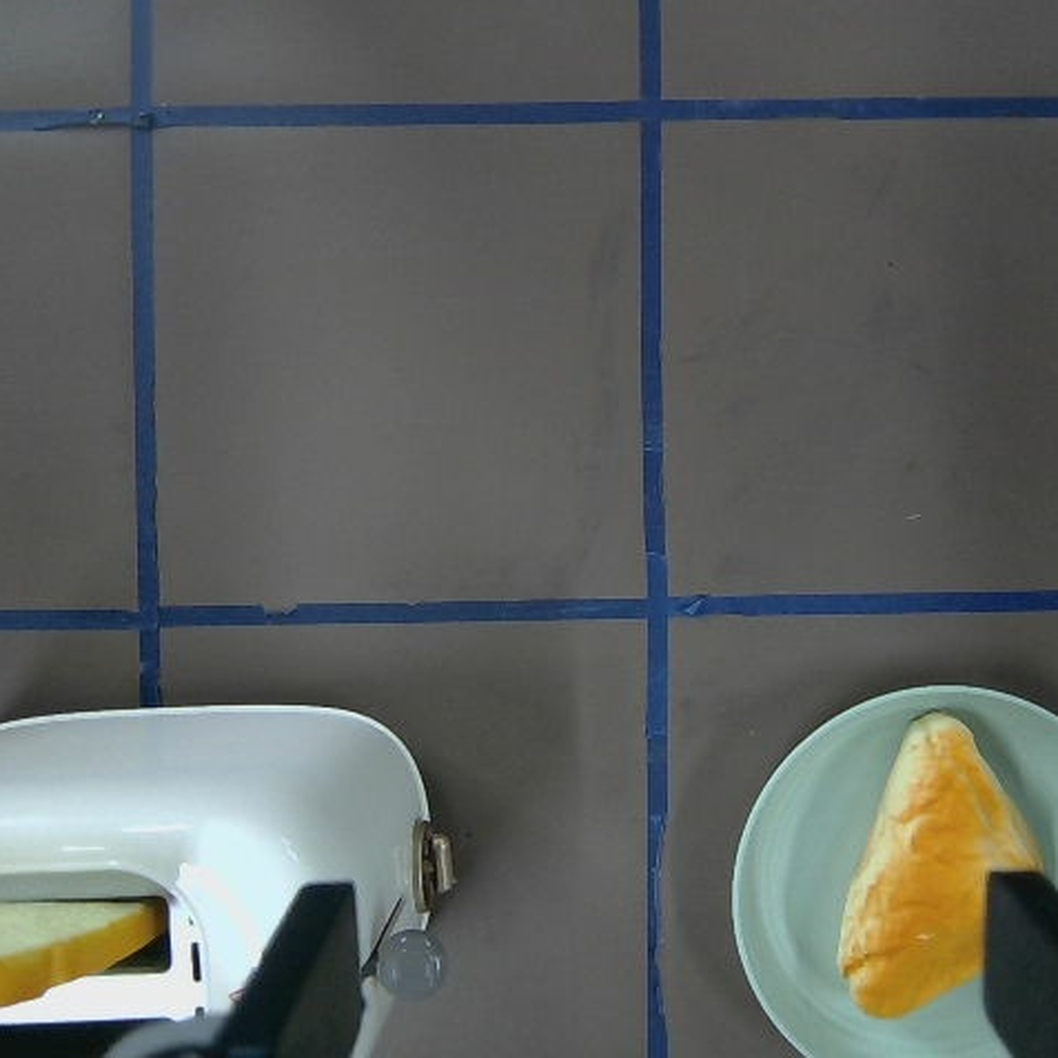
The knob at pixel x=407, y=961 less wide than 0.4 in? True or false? False.
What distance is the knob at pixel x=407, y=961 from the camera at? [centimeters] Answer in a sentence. The knob at pixel x=407, y=961 has a depth from the camera of 35.7 cm.
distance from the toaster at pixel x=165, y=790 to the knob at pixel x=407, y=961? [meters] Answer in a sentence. Taking depth into account, the toaster at pixel x=165, y=790 and the knob at pixel x=407, y=961 are 0.104 m apart.
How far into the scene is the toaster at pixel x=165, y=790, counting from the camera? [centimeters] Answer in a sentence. Seen from the camera, the toaster at pixel x=165, y=790 lies at a depth of 36.0 cm.
